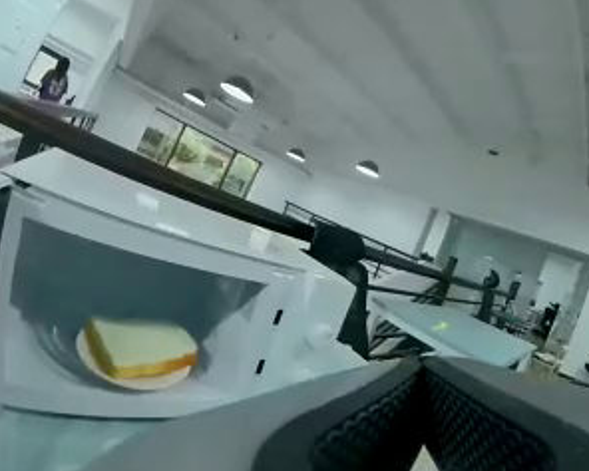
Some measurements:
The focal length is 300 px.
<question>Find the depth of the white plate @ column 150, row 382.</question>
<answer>The depth of the white plate @ column 150, row 382 is 1.2 ft.</answer>
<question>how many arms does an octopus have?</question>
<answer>an octopus has eight arms.</answer>
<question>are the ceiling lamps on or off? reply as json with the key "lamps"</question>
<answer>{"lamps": "on"}</answer>
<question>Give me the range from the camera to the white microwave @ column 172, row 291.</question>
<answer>From where the picture was taken, the white microwave @ column 172, row 291 is about 2.0 ft away.</answer>
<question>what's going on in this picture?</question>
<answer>a tilted view of a bright white room shows a slice of bread on a plate inside a white microwave, with part of a gripper at the bottom edge.</answer>
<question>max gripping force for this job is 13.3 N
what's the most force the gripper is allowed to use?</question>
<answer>13.3 N</answer>
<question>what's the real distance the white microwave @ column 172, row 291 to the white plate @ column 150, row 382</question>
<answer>Between the white microwave @ column 172, row 291 and the white plate @ column 150, row 382, the distance is 0.8 ft.</answer>
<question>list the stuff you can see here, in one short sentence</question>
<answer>there's a microwave, a plate, bread, tables, railings, hanging lamps, windows and a person in the background.</answer>
